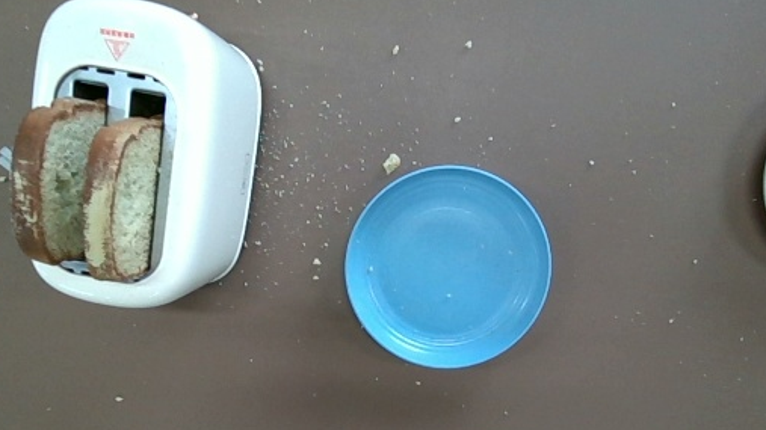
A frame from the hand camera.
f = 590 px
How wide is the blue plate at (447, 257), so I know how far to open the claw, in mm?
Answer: 197 mm
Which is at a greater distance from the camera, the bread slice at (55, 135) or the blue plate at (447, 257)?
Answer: That's the blue plate.
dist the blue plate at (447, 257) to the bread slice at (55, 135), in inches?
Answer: approx 14.0 in
